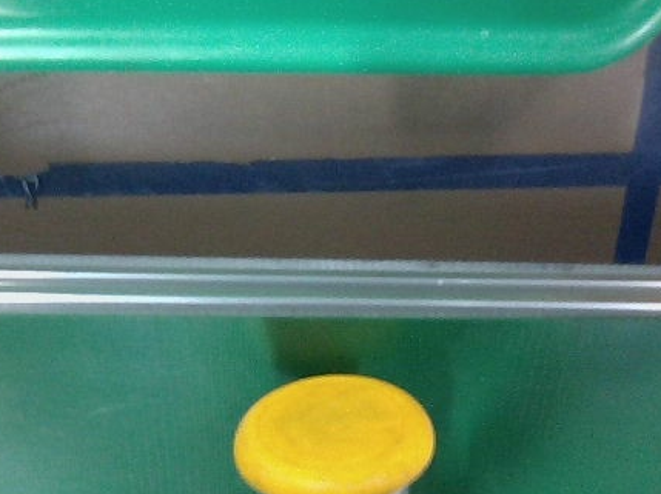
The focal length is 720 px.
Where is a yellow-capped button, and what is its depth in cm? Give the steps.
Location: (333, 442)
Opposite edges: (234, 444), (433, 444)
Size in the image = 433 - 234 = 199 px
Real size: about 3.9 cm
Depth = focal length * real size / size in the image = 720 * 3.9 / 199 = 14.1 cm
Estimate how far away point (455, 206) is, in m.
0.21
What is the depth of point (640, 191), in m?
0.21
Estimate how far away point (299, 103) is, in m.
0.20
